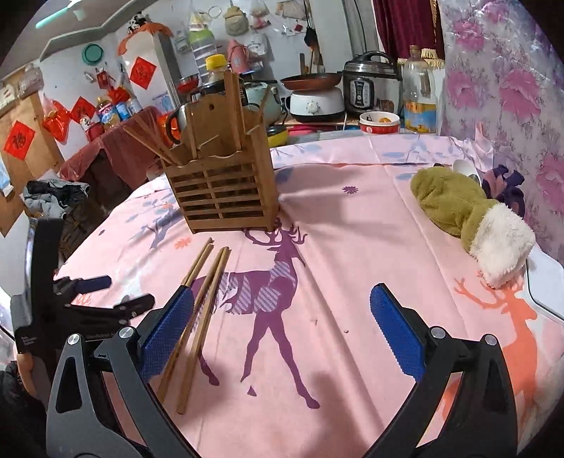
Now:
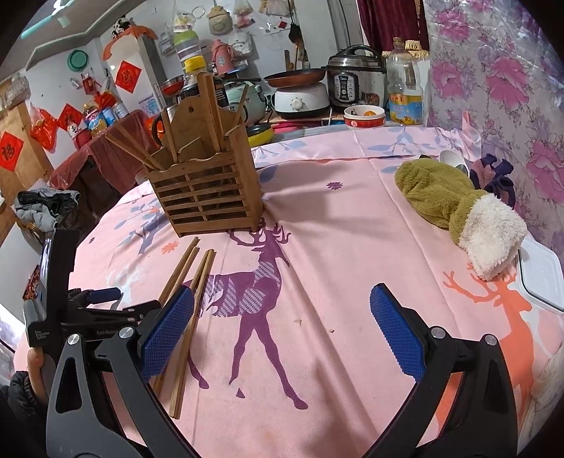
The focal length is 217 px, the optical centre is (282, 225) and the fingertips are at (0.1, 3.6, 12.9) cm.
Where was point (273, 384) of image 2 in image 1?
[286, 382]
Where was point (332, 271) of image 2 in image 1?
[347, 273]
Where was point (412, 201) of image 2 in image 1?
[426, 208]
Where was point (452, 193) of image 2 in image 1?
[464, 201]
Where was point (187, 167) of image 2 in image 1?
[205, 163]
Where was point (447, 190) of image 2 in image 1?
[460, 198]
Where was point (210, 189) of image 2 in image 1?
[228, 187]
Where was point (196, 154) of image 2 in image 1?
[215, 151]
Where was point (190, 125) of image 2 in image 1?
[209, 122]
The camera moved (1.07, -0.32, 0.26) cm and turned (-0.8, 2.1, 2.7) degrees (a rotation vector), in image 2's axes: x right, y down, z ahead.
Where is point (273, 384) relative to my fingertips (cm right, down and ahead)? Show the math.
In image 1: (286, 382)
Lens distortion: too large to triangulate
Depth ~ 13.8 cm
Right of the camera ~ -0.7 cm
Down from the camera ~ 12.5 cm
Offset = (right, down, depth) - fingertips = (-0.7, 12.5, 13.8) - (0.1, 3.6, 12.9) = (-0.8, 8.9, 0.9) cm
Between the fingers? no
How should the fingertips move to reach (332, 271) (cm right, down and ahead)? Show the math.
In image 1: (347, 273)
Lens distortion: small
With the camera's turn undone = (347, 273) rotated by (0.8, -2.1, -2.7) degrees = (340, 266)
Parallax in x = 340 - 332 = 8 px, too small to triangulate
Depth ~ 21.3 cm
Right of the camera ~ 5.1 cm
Down from the camera ~ 4.6 cm
Offset = (right, down, depth) - fingertips = (5.1, 4.6, 21.3) - (0.1, 3.6, 12.9) = (5.0, 1.0, 8.4) cm
Between the fingers? no
